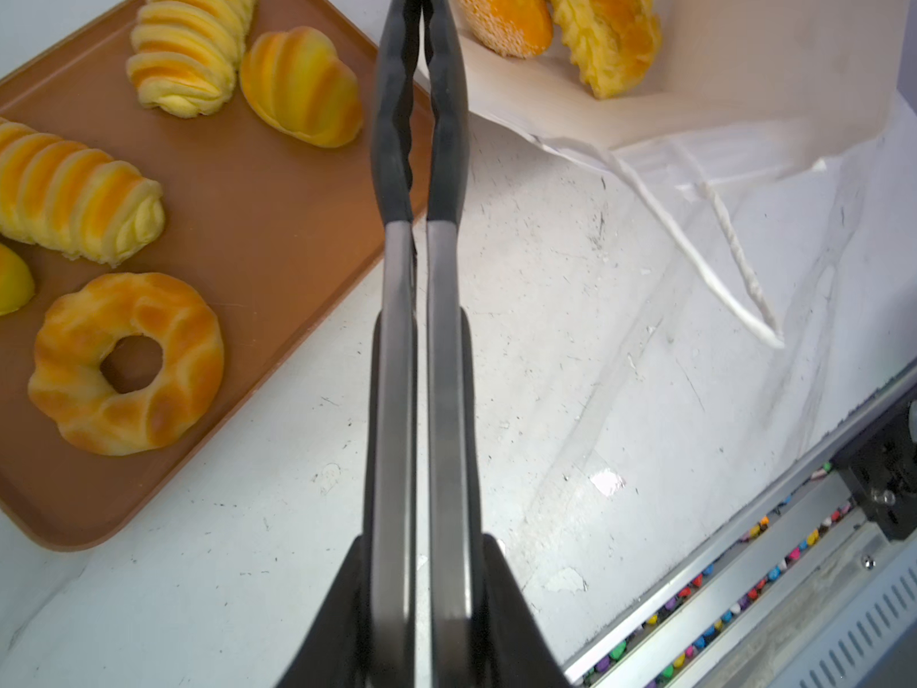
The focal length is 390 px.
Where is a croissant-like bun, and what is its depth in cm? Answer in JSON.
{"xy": [609, 45], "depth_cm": 30.4}
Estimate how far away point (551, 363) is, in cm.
29.9
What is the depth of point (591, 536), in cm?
27.6
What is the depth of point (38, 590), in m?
0.225
